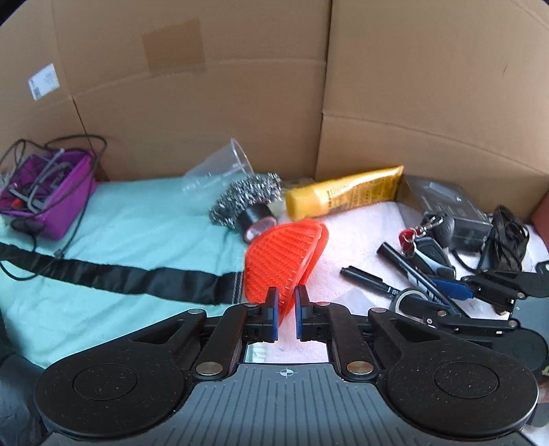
Tell which is farther away: the purple container at (x=67, y=212) or the cardboard wall at (x=412, y=86). Reply in plain English.
My answer is the purple container.

So which is further, pixel (x=475, y=192) or pixel (x=251, y=234)? Reply in plain English.
The more distant is pixel (x=475, y=192).

Depth comparison between pixel (x=93, y=210) and pixel (x=382, y=261): which is farther? Reply in plain English.
Pixel (x=93, y=210) is the farther one.

